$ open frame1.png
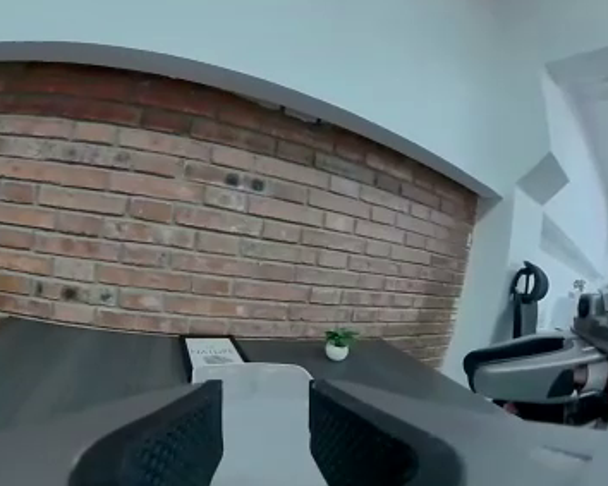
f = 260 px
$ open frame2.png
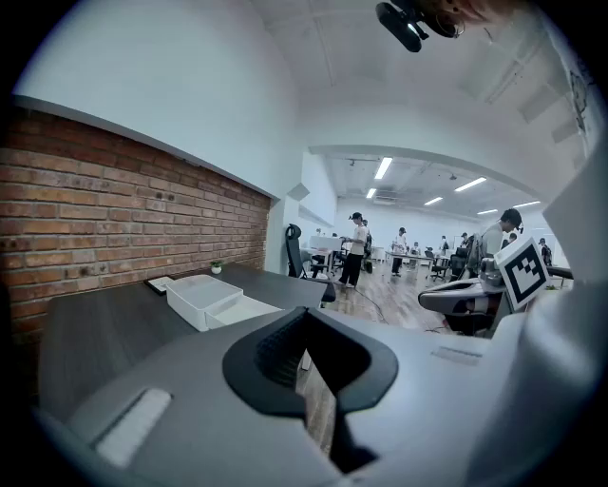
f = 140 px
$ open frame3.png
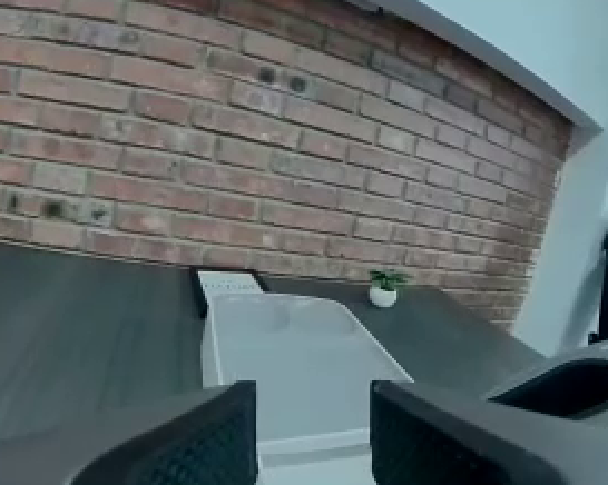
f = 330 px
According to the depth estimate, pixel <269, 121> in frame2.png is 41.4 inches from the camera.
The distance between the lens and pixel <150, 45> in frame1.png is 16.5 inches.
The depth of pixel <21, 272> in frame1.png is 16.4 inches.
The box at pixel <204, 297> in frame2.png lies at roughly 15.3 inches from the camera.
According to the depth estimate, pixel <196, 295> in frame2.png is 15.3 inches from the camera.
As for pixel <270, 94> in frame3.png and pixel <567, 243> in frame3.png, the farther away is pixel <567, 243> in frame3.png.
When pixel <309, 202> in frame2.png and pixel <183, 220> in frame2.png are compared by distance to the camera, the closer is pixel <183, 220> in frame2.png.
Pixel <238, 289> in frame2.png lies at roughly 20.0 inches from the camera.
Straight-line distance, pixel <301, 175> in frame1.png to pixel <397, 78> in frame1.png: 16.5 inches.
